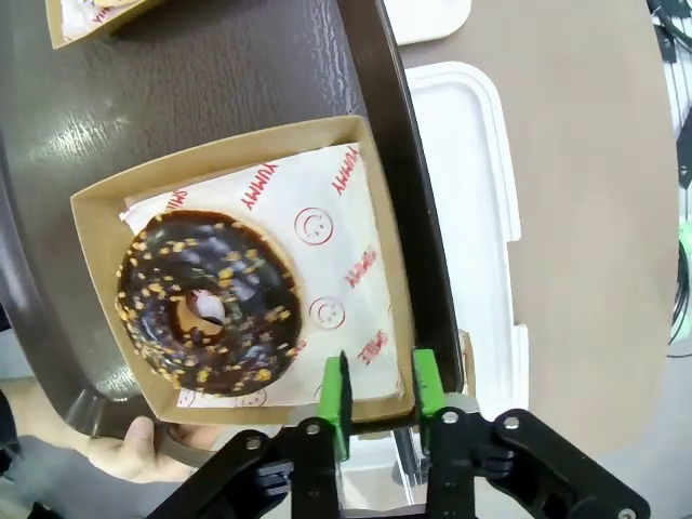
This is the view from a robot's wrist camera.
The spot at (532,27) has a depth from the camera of 31.3 cm.
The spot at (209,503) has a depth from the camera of 7.6 cm.
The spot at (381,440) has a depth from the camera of 44.1 cm.
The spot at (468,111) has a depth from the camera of 33.8 cm.
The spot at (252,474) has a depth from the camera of 9.0 cm.
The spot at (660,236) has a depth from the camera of 37.0 cm.
